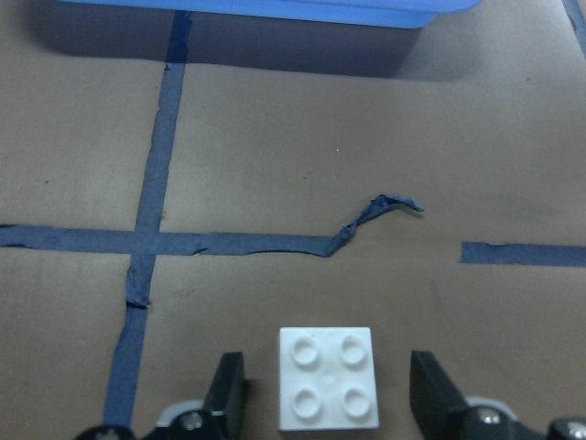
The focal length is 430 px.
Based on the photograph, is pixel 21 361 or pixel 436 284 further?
pixel 436 284

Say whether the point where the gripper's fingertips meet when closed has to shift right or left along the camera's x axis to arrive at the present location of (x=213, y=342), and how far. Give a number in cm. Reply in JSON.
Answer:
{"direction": "left", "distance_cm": 4.3}

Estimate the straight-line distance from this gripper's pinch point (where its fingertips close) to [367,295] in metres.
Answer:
0.04

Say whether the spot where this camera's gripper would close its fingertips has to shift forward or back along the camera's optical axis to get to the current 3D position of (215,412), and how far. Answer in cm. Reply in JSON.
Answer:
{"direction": "back", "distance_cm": 4.6}

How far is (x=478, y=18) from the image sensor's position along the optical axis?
25.7cm

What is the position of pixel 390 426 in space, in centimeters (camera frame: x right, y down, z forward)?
(3.5, 7.5, 15.5)

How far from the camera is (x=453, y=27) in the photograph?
0.25m

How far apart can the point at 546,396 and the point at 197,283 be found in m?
0.14

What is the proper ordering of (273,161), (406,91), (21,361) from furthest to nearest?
(406,91)
(273,161)
(21,361)

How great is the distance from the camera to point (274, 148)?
0.665ft

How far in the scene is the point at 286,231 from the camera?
0.18m

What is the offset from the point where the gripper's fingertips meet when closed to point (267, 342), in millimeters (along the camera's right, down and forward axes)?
(-22, -11, 3)

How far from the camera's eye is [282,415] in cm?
13.8

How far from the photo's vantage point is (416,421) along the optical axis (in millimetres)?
156

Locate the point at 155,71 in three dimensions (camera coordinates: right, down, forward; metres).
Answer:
(-0.071, -0.076, 0.216)

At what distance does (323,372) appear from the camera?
0.14 m

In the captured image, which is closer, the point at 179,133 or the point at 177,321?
the point at 177,321

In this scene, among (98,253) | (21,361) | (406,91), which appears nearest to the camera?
(21,361)

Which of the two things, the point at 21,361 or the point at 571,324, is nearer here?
the point at 21,361

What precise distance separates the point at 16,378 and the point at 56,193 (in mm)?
75

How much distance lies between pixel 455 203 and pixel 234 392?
0.427 ft

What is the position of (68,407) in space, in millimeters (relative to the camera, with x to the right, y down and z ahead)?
(-79, 65, 147)

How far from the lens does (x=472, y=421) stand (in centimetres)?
10.6

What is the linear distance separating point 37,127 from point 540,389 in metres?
0.24

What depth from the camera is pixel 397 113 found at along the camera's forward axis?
21.9 centimetres

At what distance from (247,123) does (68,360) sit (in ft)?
0.41

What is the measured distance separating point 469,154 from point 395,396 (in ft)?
0.40
